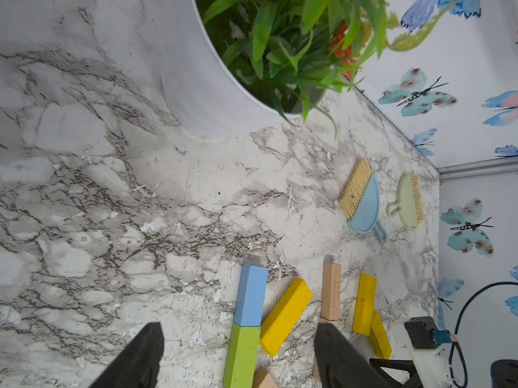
**Sideways move to line up with the yellow bar at (281, 320), please. Report lengths in cm. Format: JSON Count left as positive.**
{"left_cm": -5.3}

**Sideways move to line up with the tan block at (331, 285), please. Report lengths in cm. Format: JSON Use signs: + is left.**
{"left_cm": -13.9}

**Compute the distance along the gripper's forward axis from the finger tips to the tan block at (331, 285). Report lengths in cm. Format: JSON**
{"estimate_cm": 19.0}

**How far forward, along the gripper's axis, is the yellow bar at (281, 320) from the tips of the jaws in cm? Format: JSON**
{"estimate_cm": 12.6}

